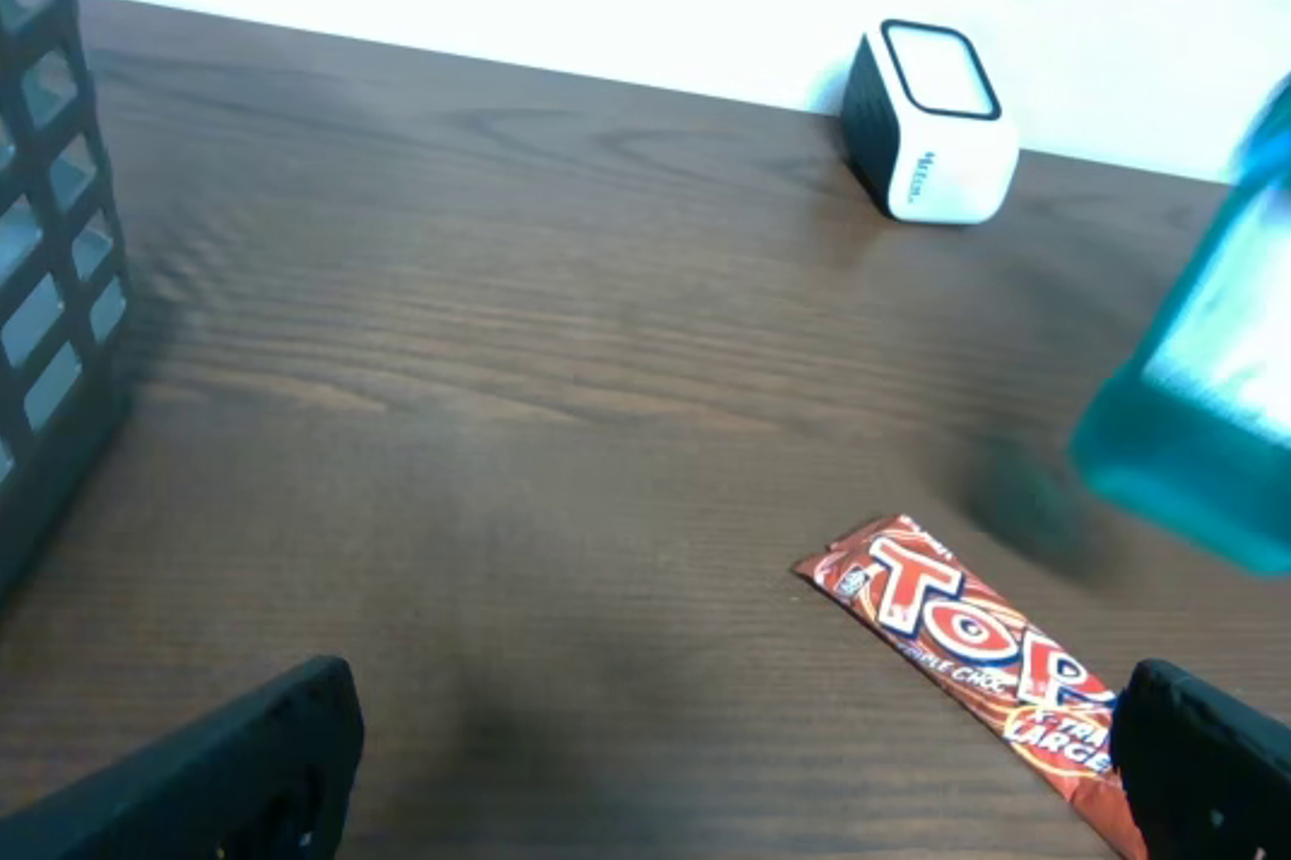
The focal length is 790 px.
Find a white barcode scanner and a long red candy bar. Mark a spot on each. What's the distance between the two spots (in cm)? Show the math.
White barcode scanner: at (928, 126), depth ≈ 46.4 cm
Long red candy bar: at (885, 572), depth ≈ 28.3 cm
Offset across the image ≈ 24.0 cm
Depth offset = 46.4 − 28.3 = 18.1 cm
Straight-line distance = √(offset across the image² + depth offset²) = √(24.0² + 18.1²) = 30.1 cm
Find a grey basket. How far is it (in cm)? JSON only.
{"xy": [39, 232], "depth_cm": 19.5}
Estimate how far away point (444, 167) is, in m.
0.43
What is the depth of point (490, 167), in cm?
44.3
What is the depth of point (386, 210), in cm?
39.4
